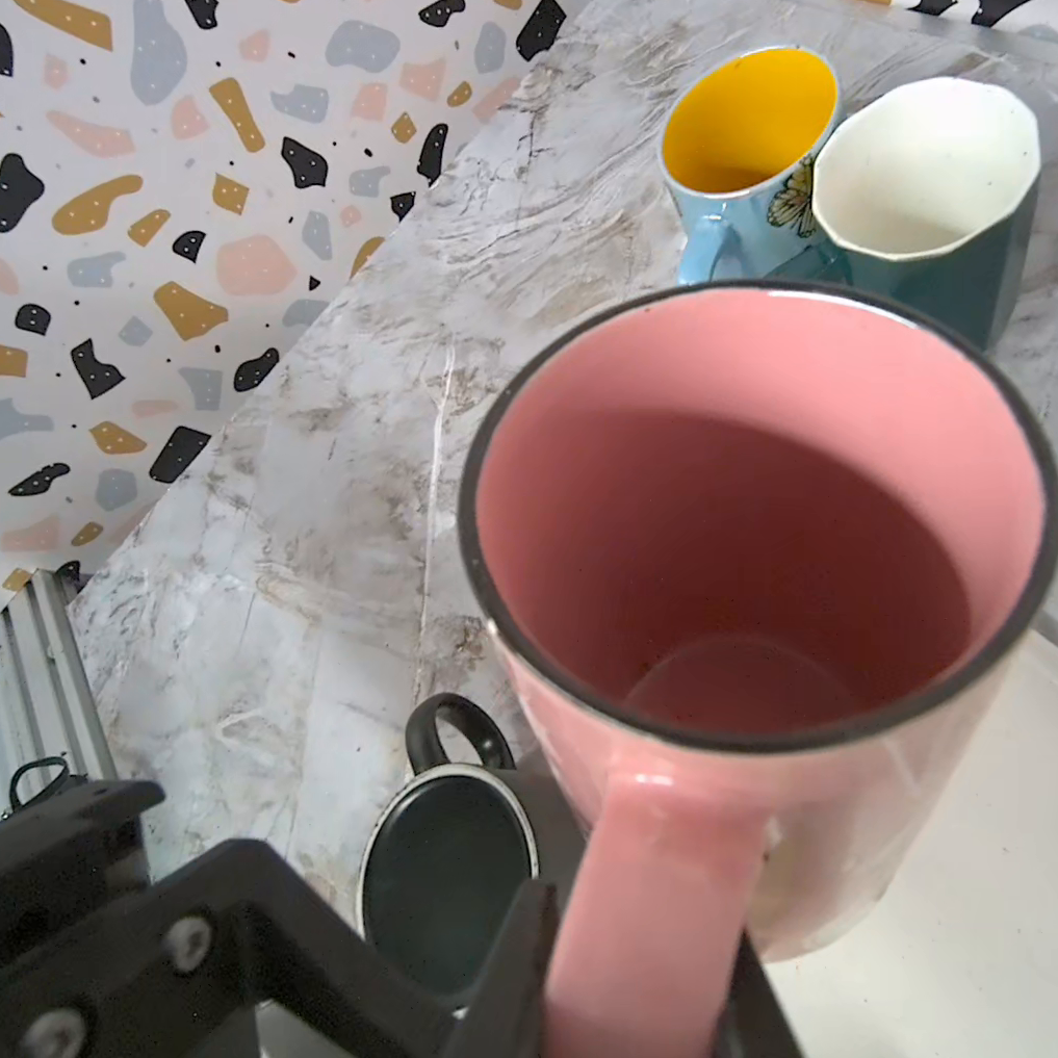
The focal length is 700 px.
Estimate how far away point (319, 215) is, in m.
0.623
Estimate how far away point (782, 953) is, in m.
0.122
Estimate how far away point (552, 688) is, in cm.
8.7
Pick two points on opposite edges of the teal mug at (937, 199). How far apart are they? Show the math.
Physical size ≈ 8.8 cm
Opposite edges: (817, 158), (1030, 231)
Size in pixels = √((1030 - 817)² + (231 - 158)²) = 225 px
